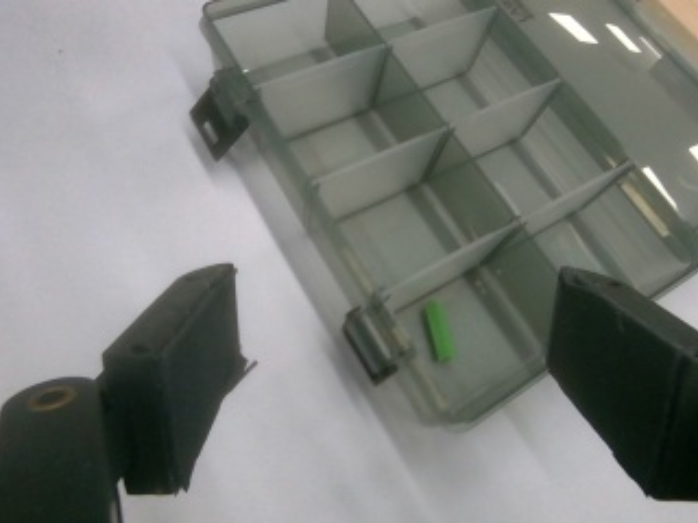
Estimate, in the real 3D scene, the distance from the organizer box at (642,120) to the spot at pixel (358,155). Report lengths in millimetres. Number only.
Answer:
165
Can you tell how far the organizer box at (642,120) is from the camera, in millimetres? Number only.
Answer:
263
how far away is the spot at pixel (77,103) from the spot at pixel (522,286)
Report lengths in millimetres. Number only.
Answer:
216
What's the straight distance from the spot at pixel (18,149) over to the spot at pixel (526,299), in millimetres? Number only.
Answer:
229
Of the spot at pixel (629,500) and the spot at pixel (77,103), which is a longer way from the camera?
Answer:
spot at pixel (77,103)
